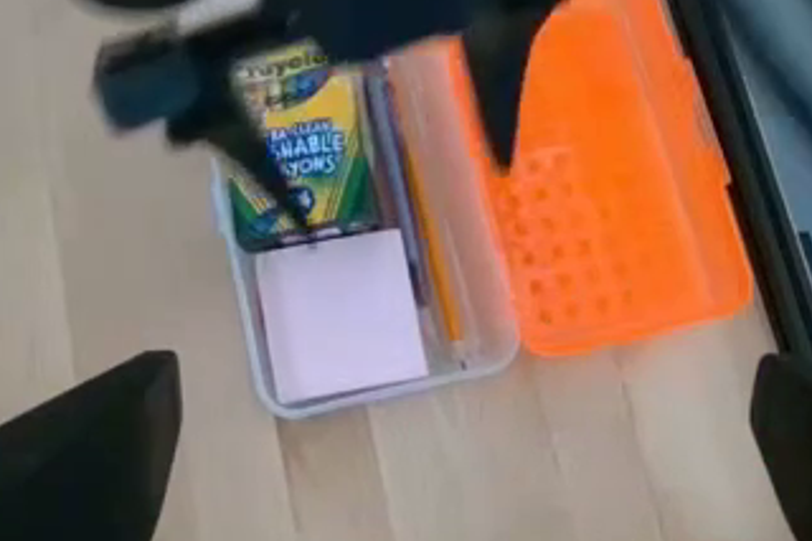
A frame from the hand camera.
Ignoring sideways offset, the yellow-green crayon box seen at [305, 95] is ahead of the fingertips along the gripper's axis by 320 millimetres.
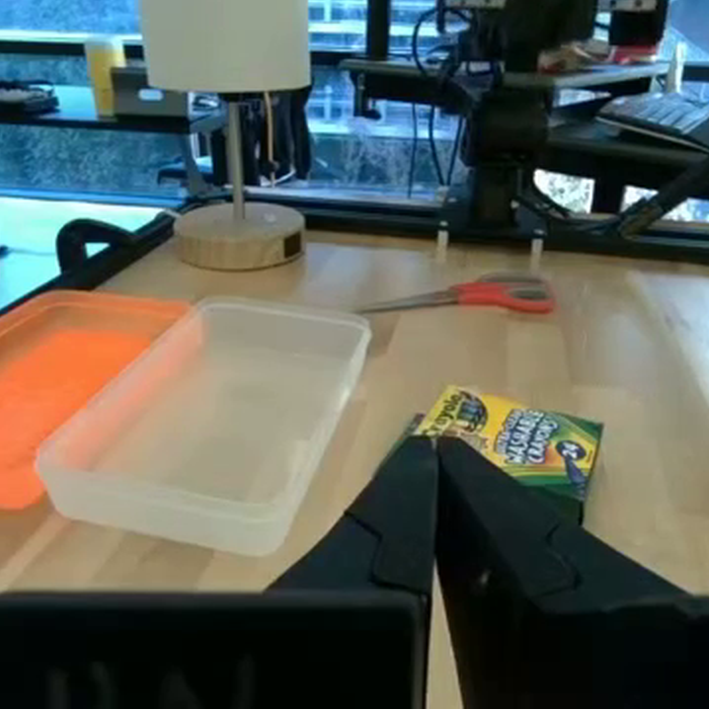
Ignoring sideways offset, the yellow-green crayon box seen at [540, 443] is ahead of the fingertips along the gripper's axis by 222 millimetres.
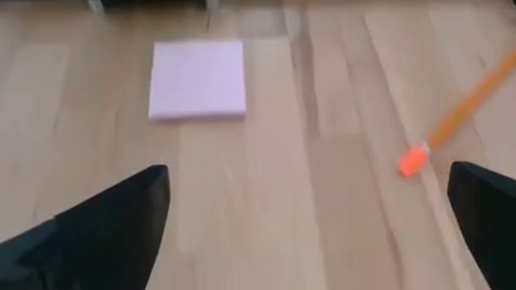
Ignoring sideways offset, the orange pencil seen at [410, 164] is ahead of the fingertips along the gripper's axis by 169 millimetres.
